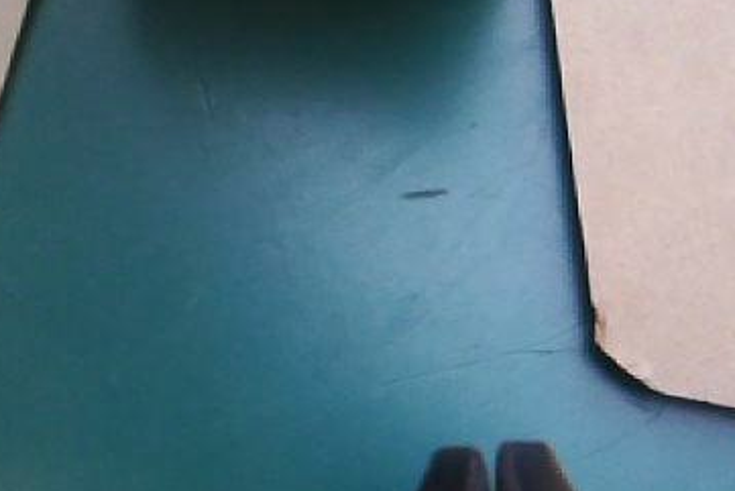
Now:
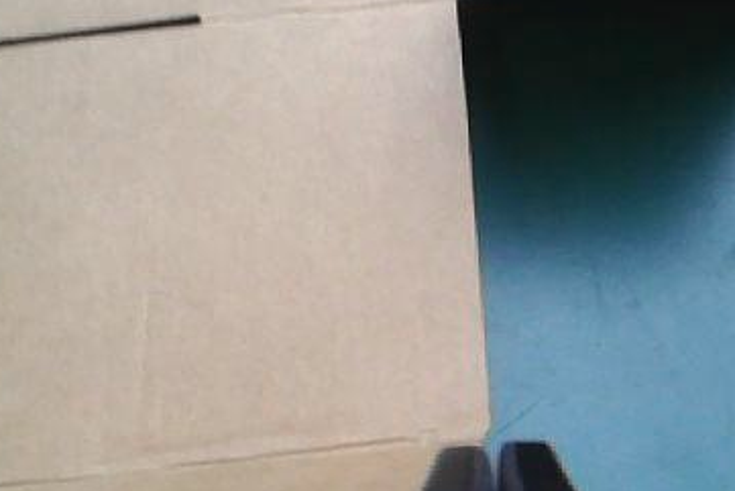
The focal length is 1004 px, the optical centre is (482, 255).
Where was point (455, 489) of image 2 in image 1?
on the gripper
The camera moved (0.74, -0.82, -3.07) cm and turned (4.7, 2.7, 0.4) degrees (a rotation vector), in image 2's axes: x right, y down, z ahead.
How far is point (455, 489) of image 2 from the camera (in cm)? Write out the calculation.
Same point in image 1: it moves with the camera, so can't triangulate
Depth by eye ~ 10.3 cm
